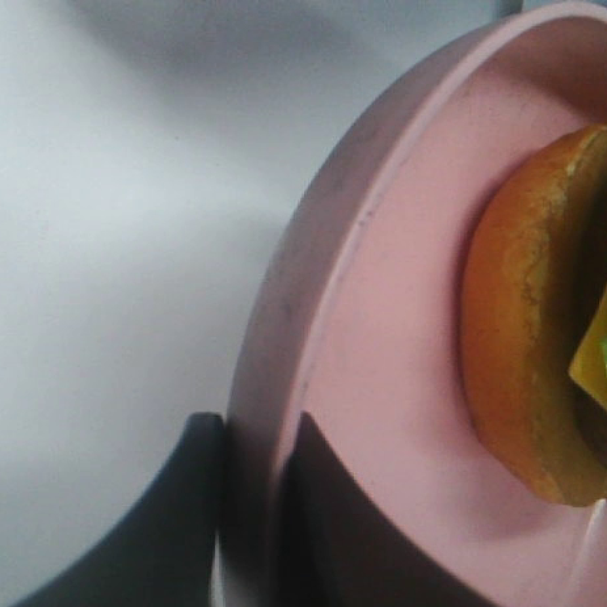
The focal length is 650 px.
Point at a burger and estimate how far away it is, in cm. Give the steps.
Pixel: (542, 354)
Edges: (563, 137), (563, 504)
Size in pixels = 504 - 137 = 367 px
Real size: about 8.7 cm
Distance from the camera = focal length * real size / size in pixels = 650 * 8.7 / 367 = 15.4 cm
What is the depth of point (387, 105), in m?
0.113
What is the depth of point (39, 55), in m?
0.224
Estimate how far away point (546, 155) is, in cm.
15.8
